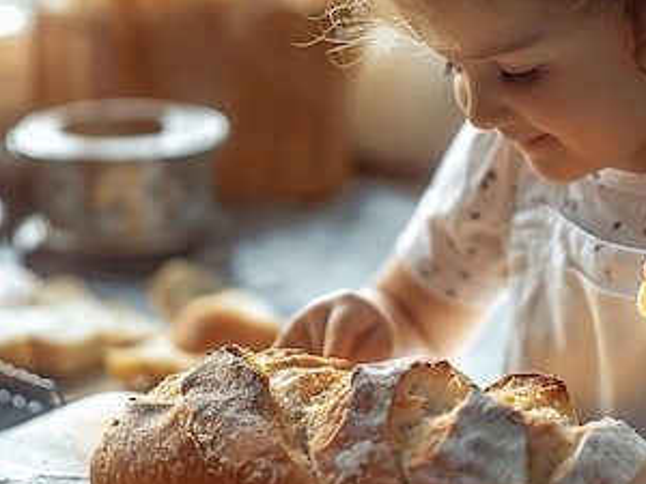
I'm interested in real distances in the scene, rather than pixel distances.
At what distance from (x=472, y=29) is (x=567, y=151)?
137 millimetres

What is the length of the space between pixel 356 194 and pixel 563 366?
2.79ft

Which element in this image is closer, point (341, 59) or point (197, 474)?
point (197, 474)

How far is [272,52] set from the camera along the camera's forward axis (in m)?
2.02

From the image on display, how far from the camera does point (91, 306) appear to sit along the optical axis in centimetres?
162

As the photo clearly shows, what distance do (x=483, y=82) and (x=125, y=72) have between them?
1.04m

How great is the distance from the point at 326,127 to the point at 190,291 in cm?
49

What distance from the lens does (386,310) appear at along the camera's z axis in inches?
52.6

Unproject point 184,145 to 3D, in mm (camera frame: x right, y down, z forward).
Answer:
(-150, -105, 1803)

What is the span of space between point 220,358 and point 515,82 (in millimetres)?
251

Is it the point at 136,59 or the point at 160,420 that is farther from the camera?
the point at 136,59

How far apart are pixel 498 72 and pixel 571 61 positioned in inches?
1.8

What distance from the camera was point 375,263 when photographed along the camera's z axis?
1836mm

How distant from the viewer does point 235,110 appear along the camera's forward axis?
205cm

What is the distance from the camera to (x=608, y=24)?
3.37ft

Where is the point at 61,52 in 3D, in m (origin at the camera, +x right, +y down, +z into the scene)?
(-0.32, -0.23, 2.03)

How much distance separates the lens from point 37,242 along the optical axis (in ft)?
6.01

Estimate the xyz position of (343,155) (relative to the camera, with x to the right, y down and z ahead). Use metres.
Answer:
(0.03, -0.11, 2.12)

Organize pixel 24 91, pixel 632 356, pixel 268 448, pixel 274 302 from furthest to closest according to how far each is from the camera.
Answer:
1. pixel 24 91
2. pixel 274 302
3. pixel 632 356
4. pixel 268 448

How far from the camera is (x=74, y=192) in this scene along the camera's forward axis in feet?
5.82

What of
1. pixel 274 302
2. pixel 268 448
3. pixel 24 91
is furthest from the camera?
pixel 24 91

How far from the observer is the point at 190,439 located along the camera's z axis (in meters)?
0.97

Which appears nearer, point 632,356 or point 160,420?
point 160,420
